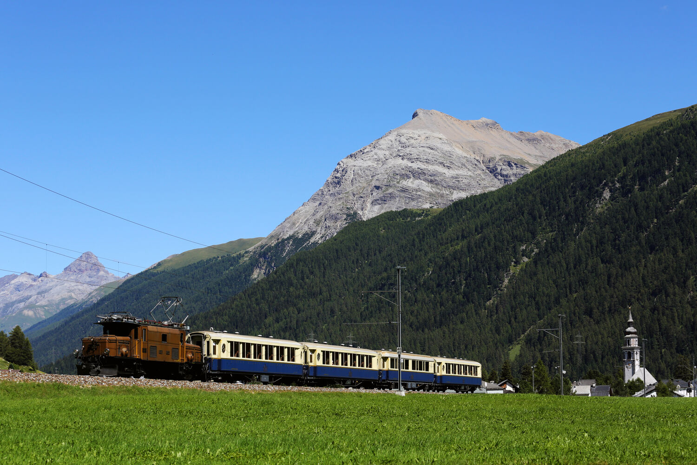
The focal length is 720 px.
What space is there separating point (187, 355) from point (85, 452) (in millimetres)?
35923

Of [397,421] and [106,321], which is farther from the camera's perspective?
[106,321]

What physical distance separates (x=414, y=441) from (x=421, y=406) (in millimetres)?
17915

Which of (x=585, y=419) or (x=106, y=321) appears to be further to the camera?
(x=106, y=321)

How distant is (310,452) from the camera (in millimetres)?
18906

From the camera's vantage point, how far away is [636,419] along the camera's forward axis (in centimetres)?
3188

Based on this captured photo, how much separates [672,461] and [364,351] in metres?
55.0

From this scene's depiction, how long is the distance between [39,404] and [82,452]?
594 inches

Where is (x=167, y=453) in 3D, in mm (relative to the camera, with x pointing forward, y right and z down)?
(18516, -4656, 5672)

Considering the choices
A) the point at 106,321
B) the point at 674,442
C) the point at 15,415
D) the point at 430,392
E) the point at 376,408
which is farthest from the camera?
the point at 430,392

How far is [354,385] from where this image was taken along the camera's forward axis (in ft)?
236

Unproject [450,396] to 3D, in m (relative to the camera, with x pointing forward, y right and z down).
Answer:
(55.88, 7.88, 12.72)

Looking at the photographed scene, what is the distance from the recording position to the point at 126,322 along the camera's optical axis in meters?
49.7

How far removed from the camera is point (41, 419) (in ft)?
85.6

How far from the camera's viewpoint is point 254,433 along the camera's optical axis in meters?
23.2

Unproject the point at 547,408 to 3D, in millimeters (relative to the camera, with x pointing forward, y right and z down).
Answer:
(38812, 10737, 9484)

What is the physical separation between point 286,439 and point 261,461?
442cm

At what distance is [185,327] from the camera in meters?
54.5

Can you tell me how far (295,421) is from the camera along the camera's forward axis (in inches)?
1099

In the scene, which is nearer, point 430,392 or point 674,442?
point 674,442

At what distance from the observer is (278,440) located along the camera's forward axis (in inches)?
837

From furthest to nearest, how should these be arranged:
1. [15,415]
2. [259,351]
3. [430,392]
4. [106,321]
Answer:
[430,392]
[259,351]
[106,321]
[15,415]

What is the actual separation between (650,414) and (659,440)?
1411 centimetres
